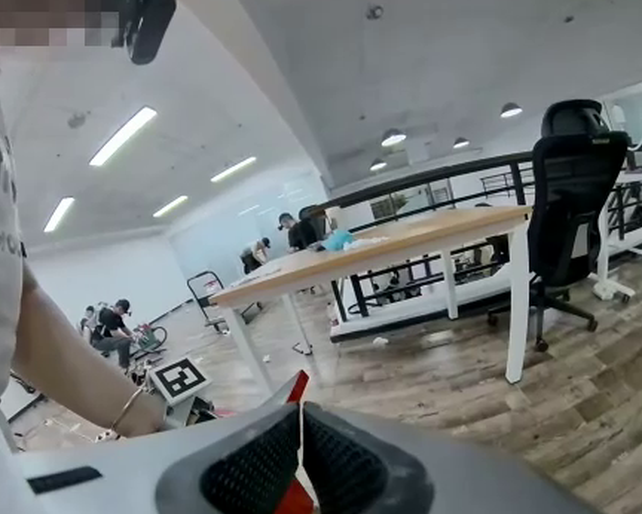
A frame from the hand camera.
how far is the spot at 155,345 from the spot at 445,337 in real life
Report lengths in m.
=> 4.098 meters
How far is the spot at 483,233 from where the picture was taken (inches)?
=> 27.1 inches
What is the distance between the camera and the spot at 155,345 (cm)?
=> 301.0 centimeters
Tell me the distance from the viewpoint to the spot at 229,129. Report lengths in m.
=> 4.629 meters
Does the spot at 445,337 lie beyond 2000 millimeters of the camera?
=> No
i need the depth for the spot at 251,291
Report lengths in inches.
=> 30.8 inches
